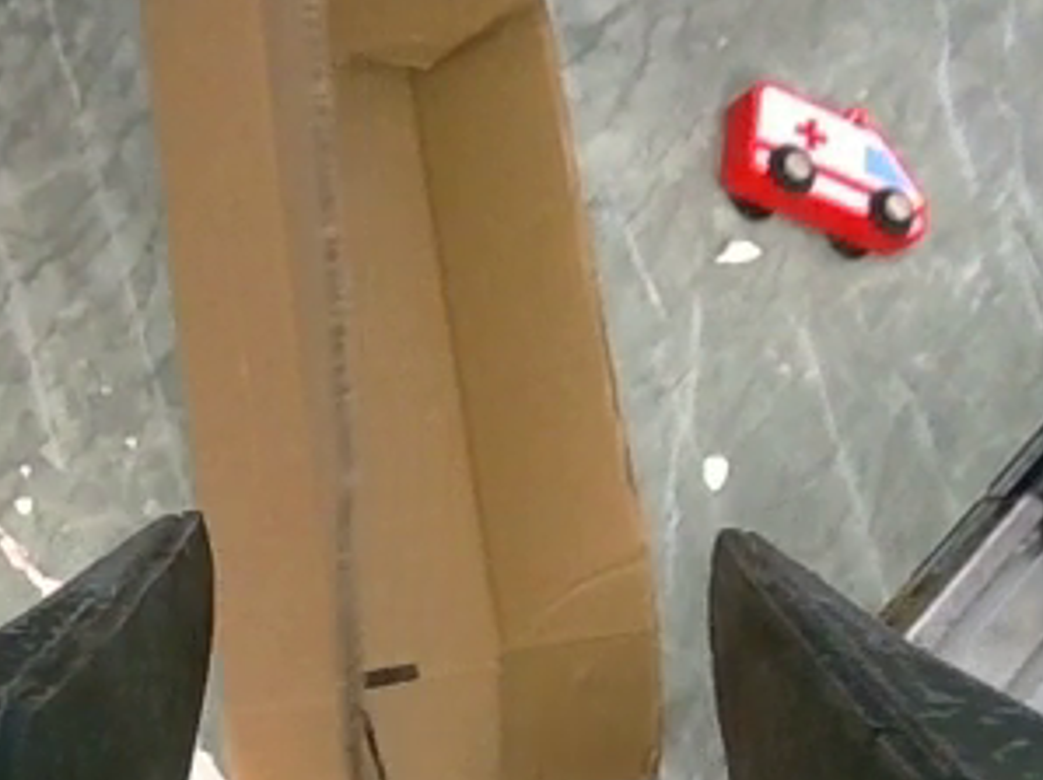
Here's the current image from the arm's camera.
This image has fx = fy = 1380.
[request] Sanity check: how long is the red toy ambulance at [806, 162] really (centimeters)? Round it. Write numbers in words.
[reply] seven centimetres
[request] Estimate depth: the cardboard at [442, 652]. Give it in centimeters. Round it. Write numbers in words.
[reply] thirty-five centimetres
